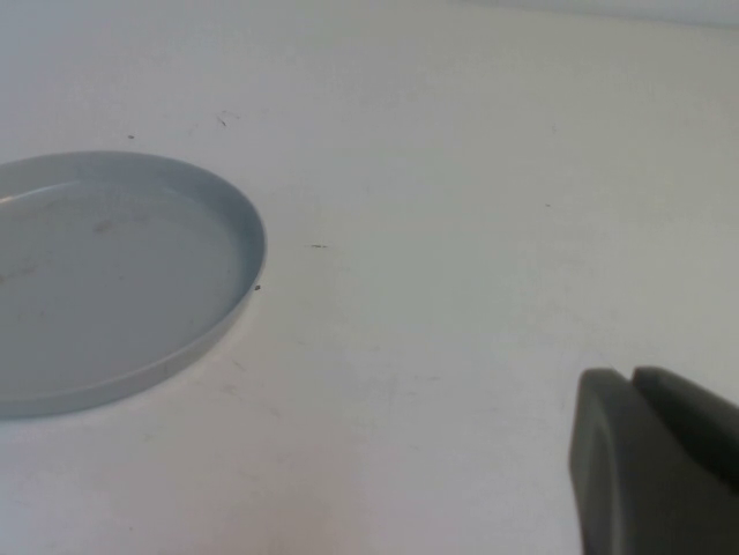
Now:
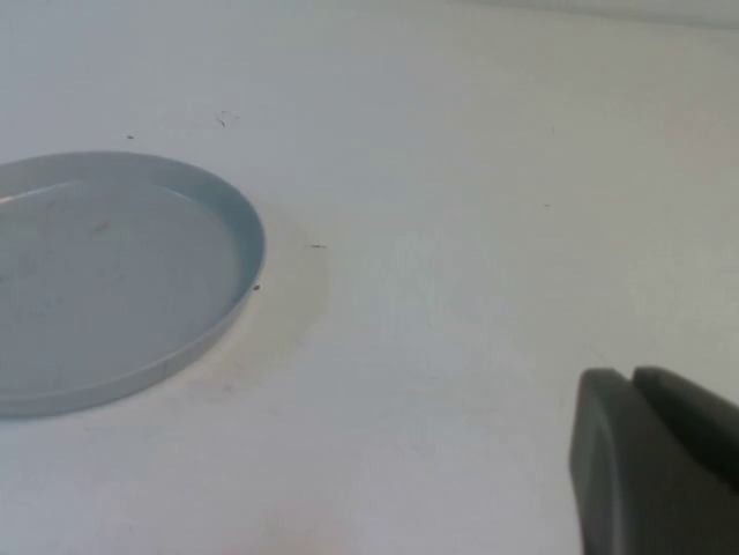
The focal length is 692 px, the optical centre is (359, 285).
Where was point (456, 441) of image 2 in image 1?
[457, 442]
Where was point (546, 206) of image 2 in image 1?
[548, 206]
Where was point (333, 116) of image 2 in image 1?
[334, 115]
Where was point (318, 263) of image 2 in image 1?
[318, 263]
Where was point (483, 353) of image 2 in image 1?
[484, 354]
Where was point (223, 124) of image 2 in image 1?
[224, 124]
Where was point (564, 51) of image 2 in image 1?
[565, 50]
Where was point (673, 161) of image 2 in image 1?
[675, 161]
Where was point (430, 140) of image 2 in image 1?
[431, 140]
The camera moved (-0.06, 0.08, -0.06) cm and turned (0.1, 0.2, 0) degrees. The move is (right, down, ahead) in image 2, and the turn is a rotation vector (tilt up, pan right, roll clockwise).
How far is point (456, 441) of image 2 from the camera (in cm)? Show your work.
In image 1: (457, 442)
Lens distortion: small
Without the rotation = (457, 442) rotated by (-0.1, -0.2, 0) degrees = (455, 443)
Disparity in y = 443 - 441 = 2 px, too small to triangulate
Depth by eye ≈ 28.2 cm
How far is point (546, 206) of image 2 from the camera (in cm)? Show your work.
In image 1: (548, 206)
Lens distortion: small
Without the rotation = (548, 206) rotated by (-0.1, -0.2, 0) degrees = (545, 207)
Disparity in x = 545 - 546 = -1 px, too small to triangulate
Depth by eye ≈ 42.1 cm
